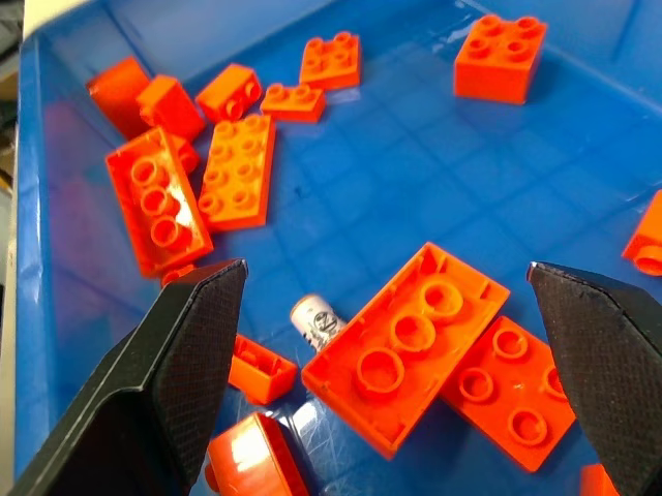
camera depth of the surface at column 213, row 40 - 25.9 cm.
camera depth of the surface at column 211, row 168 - 20.1 cm.
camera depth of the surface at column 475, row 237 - 15.7 cm.
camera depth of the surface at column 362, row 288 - 15.9 cm.
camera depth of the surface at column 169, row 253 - 17.7 cm.
